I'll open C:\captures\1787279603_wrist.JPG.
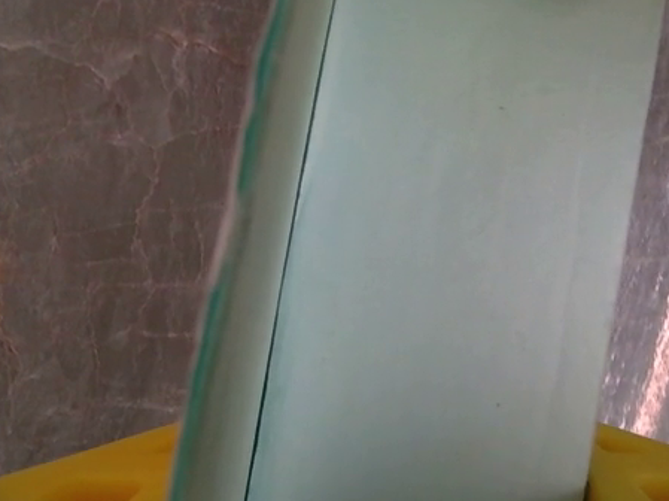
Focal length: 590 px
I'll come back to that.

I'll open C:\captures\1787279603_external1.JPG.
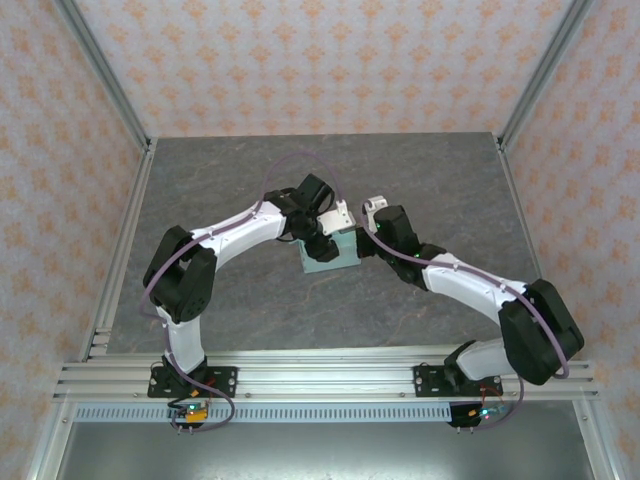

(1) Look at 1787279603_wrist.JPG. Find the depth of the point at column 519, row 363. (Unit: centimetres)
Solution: 6.6 centimetres.
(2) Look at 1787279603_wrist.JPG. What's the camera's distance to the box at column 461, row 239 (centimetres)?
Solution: 6.6 centimetres.
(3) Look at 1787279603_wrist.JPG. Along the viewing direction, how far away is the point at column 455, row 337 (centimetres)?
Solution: 6.6 centimetres.
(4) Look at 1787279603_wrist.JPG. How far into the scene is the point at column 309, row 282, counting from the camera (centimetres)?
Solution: 6.6 centimetres.
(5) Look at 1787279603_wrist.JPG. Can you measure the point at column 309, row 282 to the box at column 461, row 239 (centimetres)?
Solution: 1.8 centimetres.
